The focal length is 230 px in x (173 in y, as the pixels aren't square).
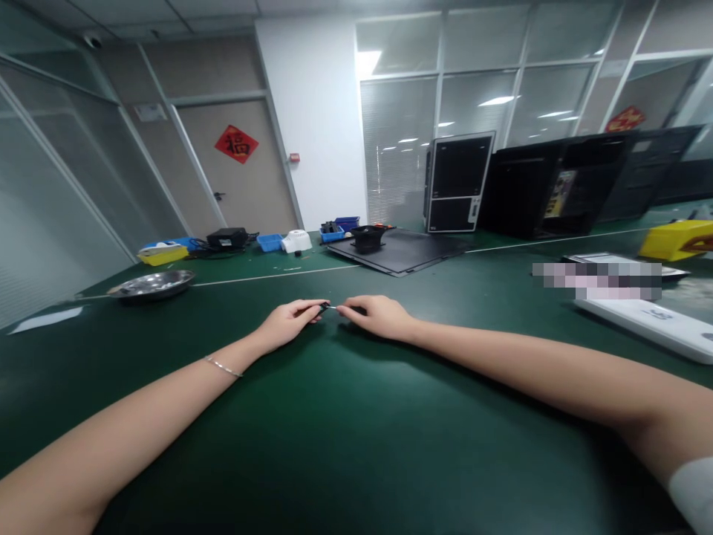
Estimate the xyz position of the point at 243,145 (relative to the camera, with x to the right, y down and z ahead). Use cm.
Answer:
(-126.9, -180.6, 256.6)

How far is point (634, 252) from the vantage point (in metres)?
0.64

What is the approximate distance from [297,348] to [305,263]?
1.487 ft

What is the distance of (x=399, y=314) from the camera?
0.34 meters

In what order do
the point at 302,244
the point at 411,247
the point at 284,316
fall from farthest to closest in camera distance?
the point at 302,244, the point at 411,247, the point at 284,316

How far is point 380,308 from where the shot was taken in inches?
13.75

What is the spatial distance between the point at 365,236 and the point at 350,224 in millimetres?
309

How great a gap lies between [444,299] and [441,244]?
1.287 feet

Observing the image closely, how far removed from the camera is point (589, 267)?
517mm

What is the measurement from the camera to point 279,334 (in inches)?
12.78

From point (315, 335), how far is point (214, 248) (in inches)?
34.01

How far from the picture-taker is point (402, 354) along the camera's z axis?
31.9cm

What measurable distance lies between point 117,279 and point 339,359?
3.113 feet

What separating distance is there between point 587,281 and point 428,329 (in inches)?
17.04

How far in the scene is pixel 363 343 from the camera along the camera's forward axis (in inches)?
13.64

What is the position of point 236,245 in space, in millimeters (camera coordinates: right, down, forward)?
(-533, -130, 1001)

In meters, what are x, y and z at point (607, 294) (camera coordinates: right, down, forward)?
(0.481, 0.071, 0.487)

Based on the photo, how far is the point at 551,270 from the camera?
0.56m

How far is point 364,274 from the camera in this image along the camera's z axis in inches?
24.16

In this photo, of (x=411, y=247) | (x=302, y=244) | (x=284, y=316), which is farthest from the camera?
(x=302, y=244)

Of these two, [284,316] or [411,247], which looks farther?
[411,247]
